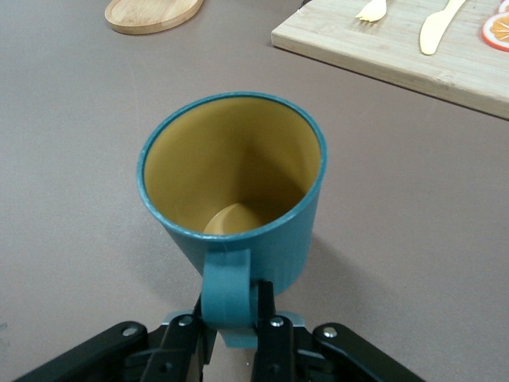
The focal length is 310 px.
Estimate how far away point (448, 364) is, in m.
0.163
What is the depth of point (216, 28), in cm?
39.6
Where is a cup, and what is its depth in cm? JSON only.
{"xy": [232, 166], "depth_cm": 19.1}
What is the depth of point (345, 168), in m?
0.245
